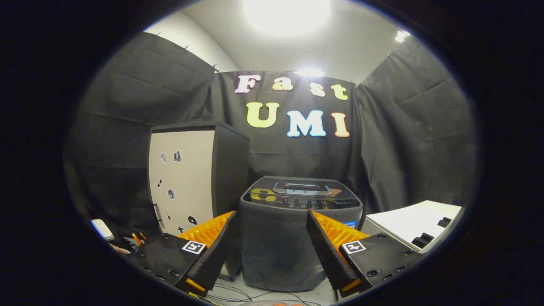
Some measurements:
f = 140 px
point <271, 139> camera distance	84.9cm
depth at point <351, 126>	83.9cm
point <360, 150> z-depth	77.7cm
